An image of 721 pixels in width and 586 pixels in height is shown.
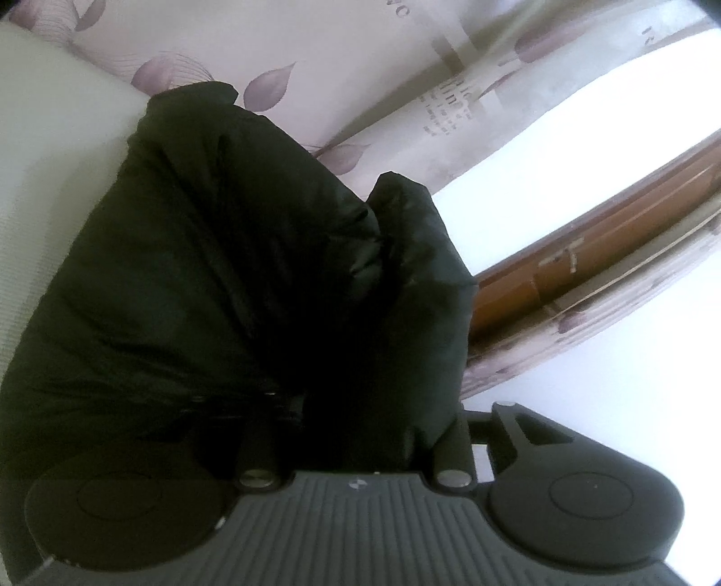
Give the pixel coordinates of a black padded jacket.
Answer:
(234,271)

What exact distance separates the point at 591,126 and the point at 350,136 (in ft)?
1.917

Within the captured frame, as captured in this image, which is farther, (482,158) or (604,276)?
(604,276)

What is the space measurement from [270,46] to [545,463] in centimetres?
48.6

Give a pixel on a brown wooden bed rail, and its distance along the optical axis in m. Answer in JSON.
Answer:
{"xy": [585, 253], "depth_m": 1.036}

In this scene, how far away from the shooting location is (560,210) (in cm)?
82.9

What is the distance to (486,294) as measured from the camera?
1.152 meters

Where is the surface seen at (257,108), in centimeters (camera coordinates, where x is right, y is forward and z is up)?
(-13.5, 41.5, 29.2)

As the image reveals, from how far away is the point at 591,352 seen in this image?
150.0cm

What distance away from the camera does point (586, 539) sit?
0.127 feet

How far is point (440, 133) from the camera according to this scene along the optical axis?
0.481m

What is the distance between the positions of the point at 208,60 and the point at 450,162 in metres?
0.445

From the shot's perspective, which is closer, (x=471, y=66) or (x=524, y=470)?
(x=524, y=470)

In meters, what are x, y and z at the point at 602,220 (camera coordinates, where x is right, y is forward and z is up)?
(0.861, 0.886, 0.305)

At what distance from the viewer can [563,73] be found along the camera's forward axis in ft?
1.270

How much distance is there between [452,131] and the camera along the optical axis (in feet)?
1.597

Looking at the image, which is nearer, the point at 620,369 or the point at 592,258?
the point at 592,258

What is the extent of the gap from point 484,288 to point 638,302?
107.0 cm

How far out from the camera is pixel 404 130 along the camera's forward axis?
1.500 feet
